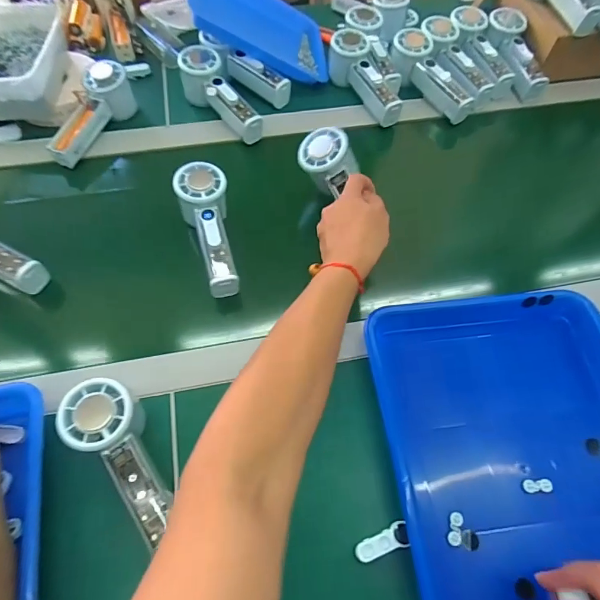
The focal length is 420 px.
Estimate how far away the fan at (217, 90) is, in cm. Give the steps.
Edges: (183, 48), (249, 145)
Physical size ~ 16.3 cm
Size in the image = sqrt((249 - 183)**2 + (145 - 48)**2) = 117 px
Distance = focal length * physical size / size in the image = 420 * 16.3 / 117 = 58.5 cm
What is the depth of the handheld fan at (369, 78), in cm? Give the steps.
Edges: (330, 40), (402, 106)
Physical size ~ 14.1 cm
Size in the image = sqrt((402 - 330)**2 + (106 - 40)**2) = 98 px
Distance = focal length * physical size / size in the image = 420 * 14.1 / 98 = 60.4 cm
